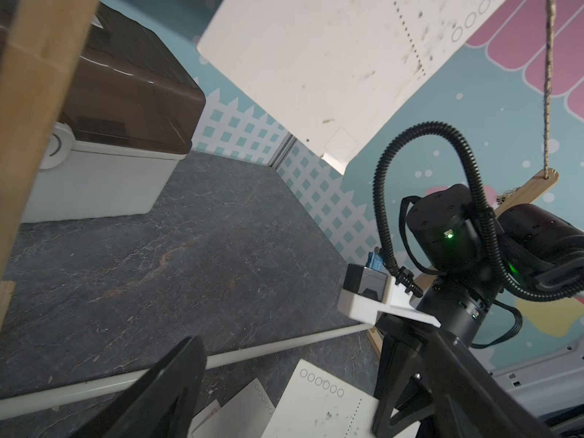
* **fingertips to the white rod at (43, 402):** 27.5 centimetres
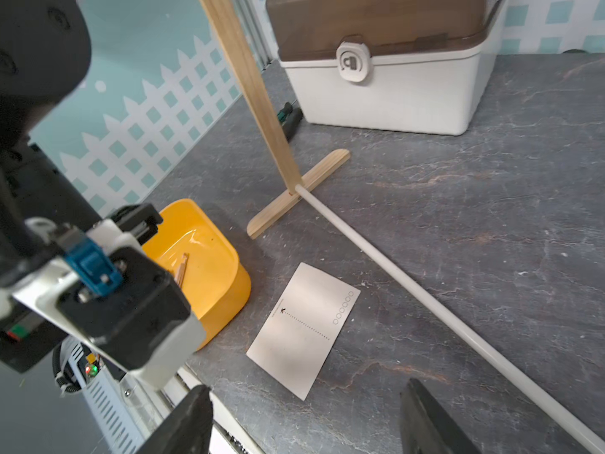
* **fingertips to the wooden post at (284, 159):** 38.9 centimetres
